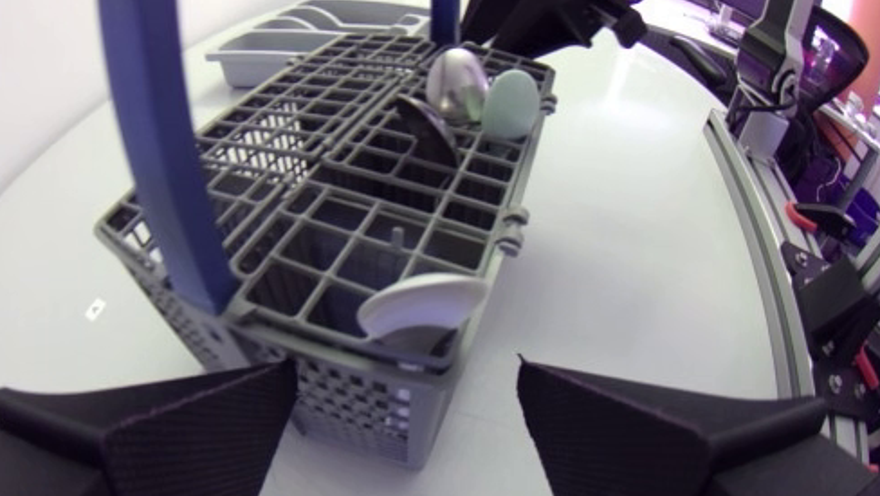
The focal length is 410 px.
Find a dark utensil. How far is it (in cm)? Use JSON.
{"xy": [433, 136], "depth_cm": 13.3}
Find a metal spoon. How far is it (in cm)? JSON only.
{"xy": [455, 83], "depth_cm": 15.6}
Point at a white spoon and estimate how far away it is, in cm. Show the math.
Position in the image: (422, 312)
Opposite edges: (357, 312), (484, 296)
Apparent size = sqrt((484 - 357)^2 + (312 - 296)^2) = 128 px
Physical size: about 2.8 cm
Depth = focal length * physical size / apparent size = 410 * 2.8 / 128 = 9.0 cm
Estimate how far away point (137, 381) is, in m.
0.208
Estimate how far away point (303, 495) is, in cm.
17.5
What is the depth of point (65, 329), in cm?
22.8
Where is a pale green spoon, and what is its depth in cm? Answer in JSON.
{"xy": [511, 100], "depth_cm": 14.4}
